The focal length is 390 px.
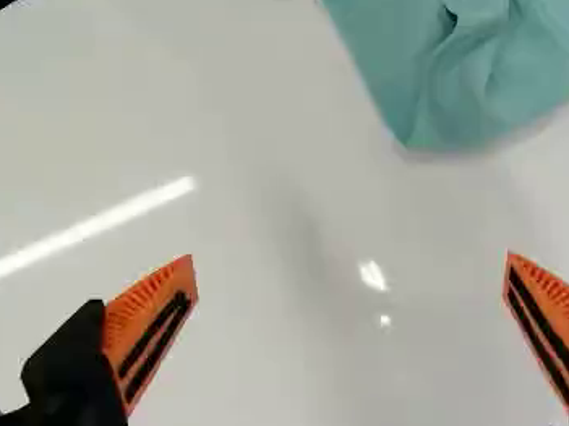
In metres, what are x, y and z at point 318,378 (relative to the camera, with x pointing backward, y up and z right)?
(-0.322, -0.132, 0.029)

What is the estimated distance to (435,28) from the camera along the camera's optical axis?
28.1 cm

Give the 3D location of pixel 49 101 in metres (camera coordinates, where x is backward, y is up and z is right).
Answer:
(-0.441, 0.121, -0.247)

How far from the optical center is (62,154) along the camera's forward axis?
0.428m

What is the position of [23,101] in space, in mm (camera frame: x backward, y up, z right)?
(-453, 123, -279)

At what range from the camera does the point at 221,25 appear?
38.5 centimetres

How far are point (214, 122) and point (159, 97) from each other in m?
0.068

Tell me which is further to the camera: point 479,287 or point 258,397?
point 258,397

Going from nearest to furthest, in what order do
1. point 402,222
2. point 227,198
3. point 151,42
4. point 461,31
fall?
point 461,31 → point 402,222 → point 227,198 → point 151,42

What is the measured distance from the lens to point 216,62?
382 mm

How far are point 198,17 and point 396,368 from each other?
376mm

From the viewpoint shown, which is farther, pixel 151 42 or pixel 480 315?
pixel 151 42

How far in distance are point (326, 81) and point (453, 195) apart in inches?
5.96

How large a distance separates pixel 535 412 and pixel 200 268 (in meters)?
0.289

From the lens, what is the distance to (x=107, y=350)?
133mm

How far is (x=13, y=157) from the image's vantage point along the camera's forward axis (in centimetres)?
44.8

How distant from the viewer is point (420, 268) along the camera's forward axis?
302 millimetres

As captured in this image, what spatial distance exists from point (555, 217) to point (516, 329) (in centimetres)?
9.0

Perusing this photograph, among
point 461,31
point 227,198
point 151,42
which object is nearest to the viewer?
point 461,31

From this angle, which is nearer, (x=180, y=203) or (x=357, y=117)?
(x=357, y=117)

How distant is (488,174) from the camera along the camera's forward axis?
290 mm

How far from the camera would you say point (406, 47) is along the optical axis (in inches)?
11.87

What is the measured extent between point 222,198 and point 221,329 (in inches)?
4.47
